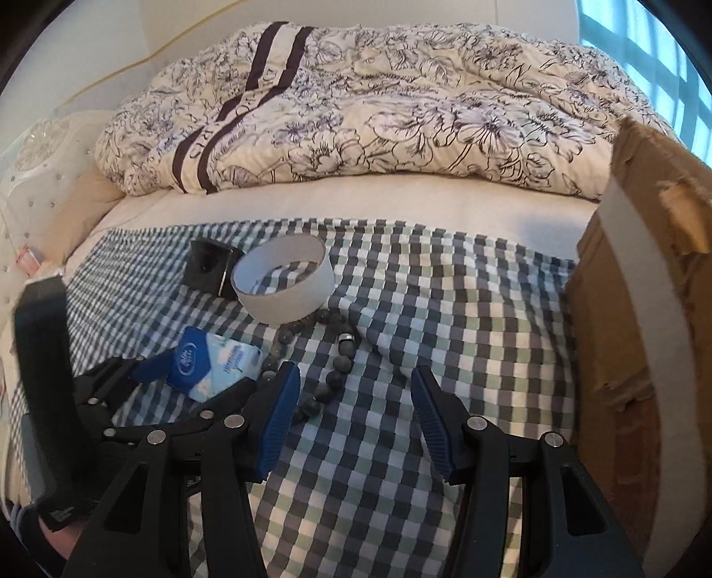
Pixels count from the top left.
Prompt: Toward the checked cloth at <354, 498>: does the white tape roll go closer to the camera or farther from the camera?
Response: closer

Prompt: Do you think the white tape roll is too wide for the gripper fingers if they open to 100 millimetres? Yes or no?
Response: no

Prompt: Relative to the photo, should the checked cloth at <354, 498> be pushed down or up so it arrives at the white tape roll?
Response: up

